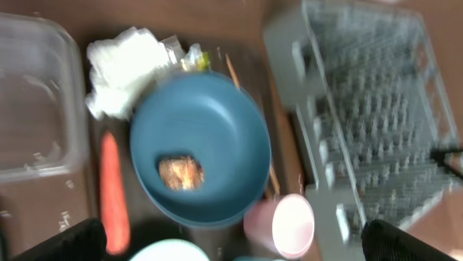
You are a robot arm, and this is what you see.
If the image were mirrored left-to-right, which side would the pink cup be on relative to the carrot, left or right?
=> left
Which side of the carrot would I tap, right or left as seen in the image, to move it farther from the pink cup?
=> right
